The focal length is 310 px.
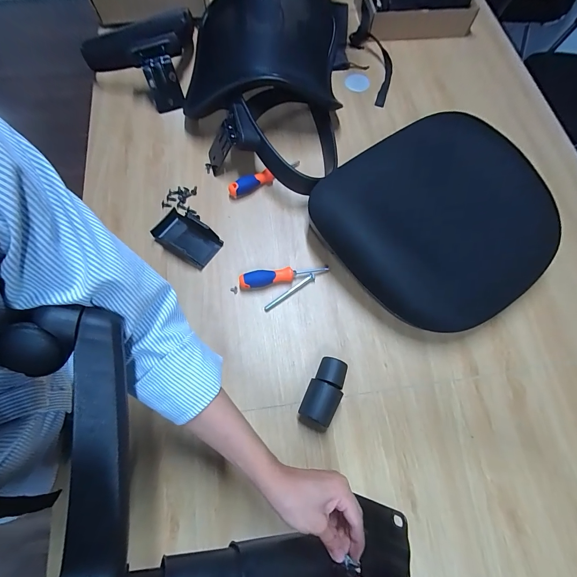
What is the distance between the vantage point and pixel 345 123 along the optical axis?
0.852 m

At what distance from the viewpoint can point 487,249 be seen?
0.585 metres

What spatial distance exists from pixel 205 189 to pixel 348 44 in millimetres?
661

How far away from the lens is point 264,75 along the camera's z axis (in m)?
0.657

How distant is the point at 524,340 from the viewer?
627mm

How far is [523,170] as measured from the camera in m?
0.666

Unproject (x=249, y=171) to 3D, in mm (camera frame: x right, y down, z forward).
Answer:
(-95, -278, 745)

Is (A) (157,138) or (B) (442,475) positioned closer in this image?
(B) (442,475)

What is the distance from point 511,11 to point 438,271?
2.008 m

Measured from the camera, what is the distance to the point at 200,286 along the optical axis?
24.67 inches

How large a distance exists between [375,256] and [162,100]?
67.6cm

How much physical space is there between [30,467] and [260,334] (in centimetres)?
39.4

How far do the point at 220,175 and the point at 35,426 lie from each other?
1.965 ft

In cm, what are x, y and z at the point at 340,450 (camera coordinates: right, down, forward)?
(8.8, 27.9, 51.1)

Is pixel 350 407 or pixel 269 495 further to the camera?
pixel 350 407

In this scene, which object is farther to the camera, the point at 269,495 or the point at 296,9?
the point at 296,9

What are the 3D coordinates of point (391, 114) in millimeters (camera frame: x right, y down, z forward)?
(278, -470, 869)

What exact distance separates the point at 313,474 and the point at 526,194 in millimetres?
665

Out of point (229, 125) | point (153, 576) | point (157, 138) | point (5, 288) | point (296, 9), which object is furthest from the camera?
point (296, 9)

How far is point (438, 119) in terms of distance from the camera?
70.5 centimetres

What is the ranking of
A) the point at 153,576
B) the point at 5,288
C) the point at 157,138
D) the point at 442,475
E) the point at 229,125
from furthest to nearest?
the point at 157,138, the point at 229,125, the point at 442,475, the point at 153,576, the point at 5,288

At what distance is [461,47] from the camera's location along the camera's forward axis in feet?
3.303

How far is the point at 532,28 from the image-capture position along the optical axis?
179.9 centimetres
